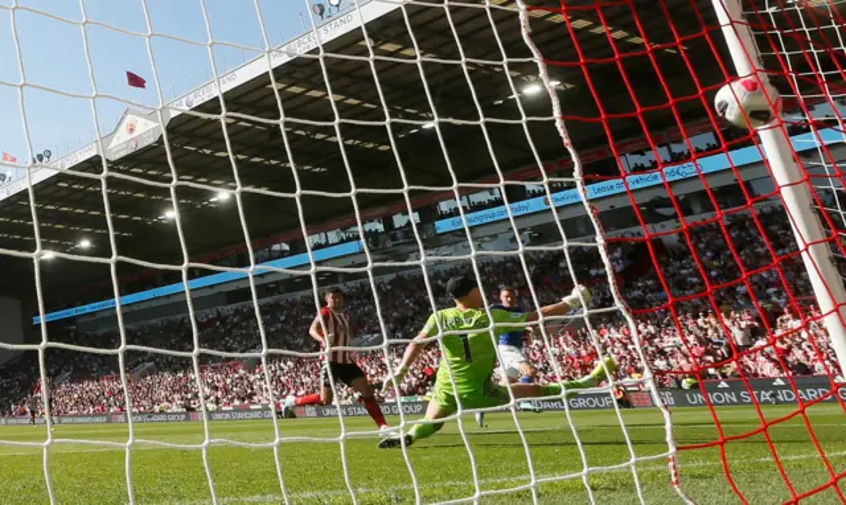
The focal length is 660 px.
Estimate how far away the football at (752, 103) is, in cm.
267.8
